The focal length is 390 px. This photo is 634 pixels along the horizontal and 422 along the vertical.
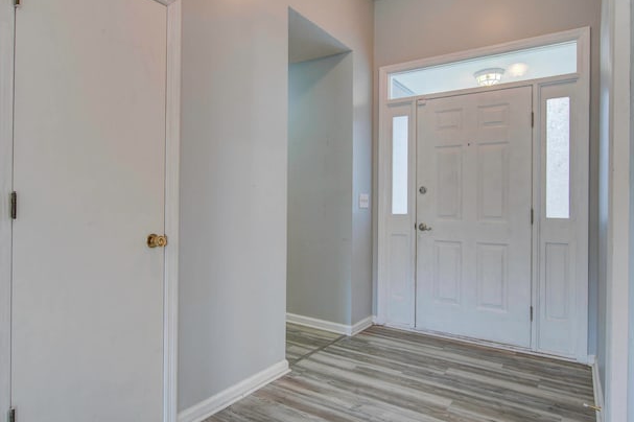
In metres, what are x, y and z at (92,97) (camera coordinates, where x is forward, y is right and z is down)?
(1.56, -0.90, -0.45)

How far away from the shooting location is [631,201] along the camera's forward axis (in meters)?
1.15

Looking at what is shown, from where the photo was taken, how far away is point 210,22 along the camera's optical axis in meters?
2.09

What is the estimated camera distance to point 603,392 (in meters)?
2.09

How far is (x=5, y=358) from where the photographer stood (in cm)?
133

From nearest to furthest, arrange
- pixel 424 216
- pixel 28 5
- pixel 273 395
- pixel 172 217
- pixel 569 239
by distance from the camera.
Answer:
1. pixel 28 5
2. pixel 172 217
3. pixel 273 395
4. pixel 569 239
5. pixel 424 216

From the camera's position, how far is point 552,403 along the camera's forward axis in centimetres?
228

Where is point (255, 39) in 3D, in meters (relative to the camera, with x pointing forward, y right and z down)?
(2.40, -0.38, -1.05)

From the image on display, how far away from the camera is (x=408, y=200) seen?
3.59 metres

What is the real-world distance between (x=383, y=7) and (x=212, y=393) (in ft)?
11.7

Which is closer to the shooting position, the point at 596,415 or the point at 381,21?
the point at 596,415

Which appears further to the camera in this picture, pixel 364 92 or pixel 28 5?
pixel 364 92

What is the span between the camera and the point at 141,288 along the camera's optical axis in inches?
69.9

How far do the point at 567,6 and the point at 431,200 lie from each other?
1.76 m

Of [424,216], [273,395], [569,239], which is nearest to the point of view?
[273,395]

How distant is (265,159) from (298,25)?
1.17 meters

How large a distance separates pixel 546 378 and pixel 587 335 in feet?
1.81

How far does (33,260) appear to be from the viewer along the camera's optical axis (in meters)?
1.40

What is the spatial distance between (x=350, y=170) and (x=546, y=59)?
1758 mm

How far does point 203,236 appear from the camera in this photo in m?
2.08

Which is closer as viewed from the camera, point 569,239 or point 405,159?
point 569,239

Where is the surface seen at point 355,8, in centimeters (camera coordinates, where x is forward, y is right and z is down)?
(348, 35, -180)

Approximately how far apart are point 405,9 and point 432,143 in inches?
50.4
